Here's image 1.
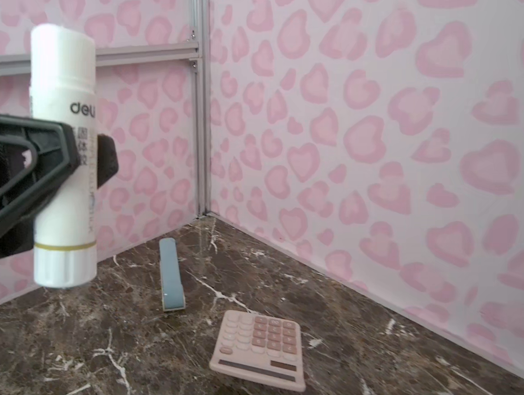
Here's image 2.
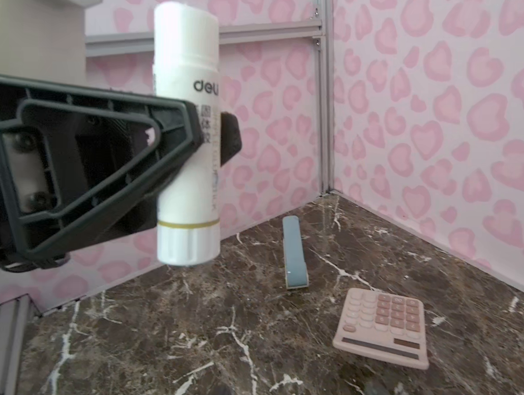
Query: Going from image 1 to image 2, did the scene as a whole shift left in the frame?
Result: No.
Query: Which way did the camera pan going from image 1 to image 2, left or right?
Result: Left.
